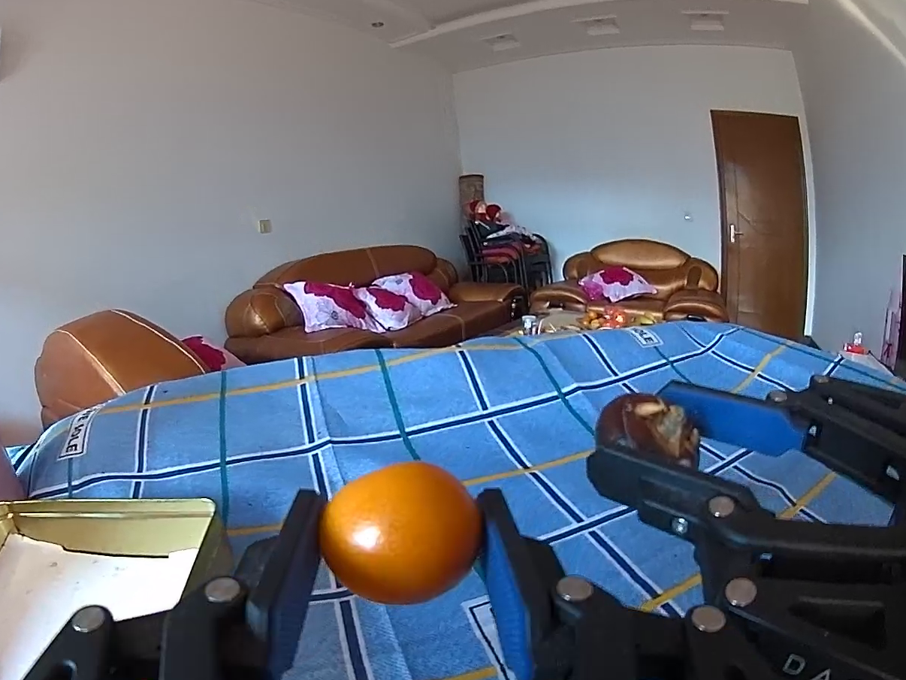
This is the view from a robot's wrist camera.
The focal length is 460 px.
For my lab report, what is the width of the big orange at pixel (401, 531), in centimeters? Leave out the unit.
3.6
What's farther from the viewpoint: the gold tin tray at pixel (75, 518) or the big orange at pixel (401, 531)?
gold tin tray
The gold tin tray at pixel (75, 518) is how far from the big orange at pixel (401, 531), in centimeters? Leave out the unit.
26.4
